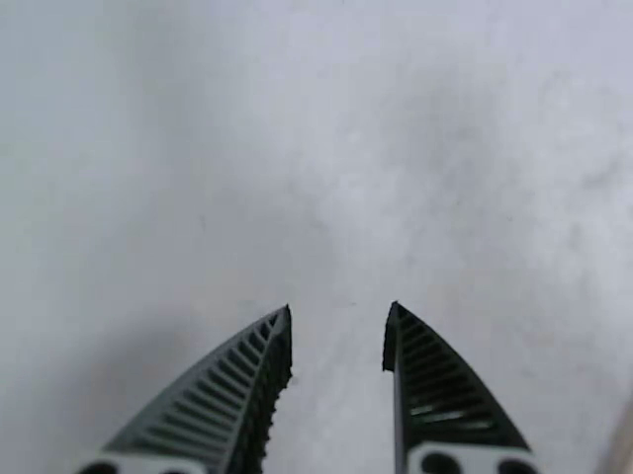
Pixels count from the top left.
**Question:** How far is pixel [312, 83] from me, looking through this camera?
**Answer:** About 16.4 cm

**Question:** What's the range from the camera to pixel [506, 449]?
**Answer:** About 7.7 cm

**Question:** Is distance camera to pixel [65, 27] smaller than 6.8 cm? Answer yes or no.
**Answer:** No

